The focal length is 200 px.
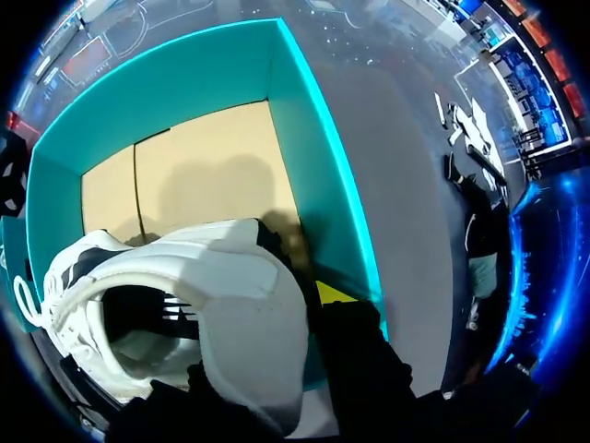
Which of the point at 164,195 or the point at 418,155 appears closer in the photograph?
the point at 164,195

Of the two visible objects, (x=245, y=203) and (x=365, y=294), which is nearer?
(x=365, y=294)

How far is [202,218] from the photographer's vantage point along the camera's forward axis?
0.22m

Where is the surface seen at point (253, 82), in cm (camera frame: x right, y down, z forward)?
(-5.6, -16.1, 19.8)

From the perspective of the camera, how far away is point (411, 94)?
121.7cm

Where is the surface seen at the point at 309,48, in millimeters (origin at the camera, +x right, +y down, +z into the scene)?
(19, -319, 281)

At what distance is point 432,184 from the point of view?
300 mm

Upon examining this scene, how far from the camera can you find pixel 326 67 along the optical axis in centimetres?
27.9

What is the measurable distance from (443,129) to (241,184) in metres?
1.85

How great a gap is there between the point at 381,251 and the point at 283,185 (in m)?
0.17

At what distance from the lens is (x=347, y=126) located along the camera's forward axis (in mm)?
272

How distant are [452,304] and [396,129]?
15.13 inches

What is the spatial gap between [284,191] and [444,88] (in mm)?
2286

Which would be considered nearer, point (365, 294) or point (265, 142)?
point (365, 294)

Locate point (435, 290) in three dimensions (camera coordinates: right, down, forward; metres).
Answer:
(0.259, 0.147, 0.285)

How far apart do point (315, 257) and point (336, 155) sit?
5.18 inches

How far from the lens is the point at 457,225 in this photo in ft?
4.01

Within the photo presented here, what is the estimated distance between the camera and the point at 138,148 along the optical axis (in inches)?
7.94

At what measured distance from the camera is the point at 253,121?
238mm

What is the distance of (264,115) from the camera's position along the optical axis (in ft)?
0.79

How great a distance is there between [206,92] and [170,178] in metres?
0.12

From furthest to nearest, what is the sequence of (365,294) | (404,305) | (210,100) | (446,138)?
1. (446,138)
2. (404,305)
3. (210,100)
4. (365,294)

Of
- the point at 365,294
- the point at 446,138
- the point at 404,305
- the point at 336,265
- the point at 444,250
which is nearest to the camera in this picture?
the point at 365,294
